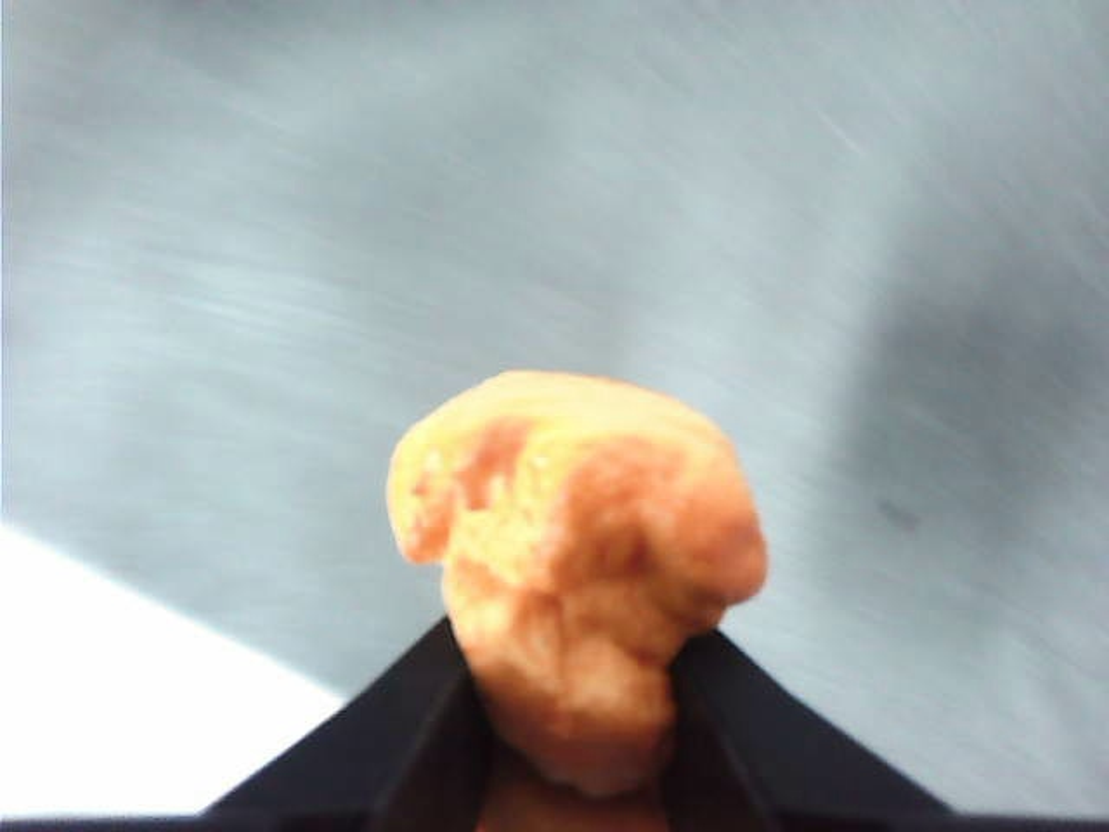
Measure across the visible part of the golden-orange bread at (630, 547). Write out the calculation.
Physical size ≈ 3.7 cm
Edge pixels: (457, 639), (747, 485)
Apparent size = sqrt((747 - 457)^2 + (639 - 485)^2) = 328 px
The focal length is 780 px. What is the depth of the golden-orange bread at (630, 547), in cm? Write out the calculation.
Distance from the camera = focal length * physical size / apparent size = 780 * 3.7 / 328 = 8.8 cm
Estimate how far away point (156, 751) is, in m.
0.355
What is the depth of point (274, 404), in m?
0.342
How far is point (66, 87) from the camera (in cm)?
41.9
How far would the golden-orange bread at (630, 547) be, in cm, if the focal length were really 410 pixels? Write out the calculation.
Distance from the camera = focal length * physical size / apparent size = 410 * 3.7 / 328 = 4.6 cm
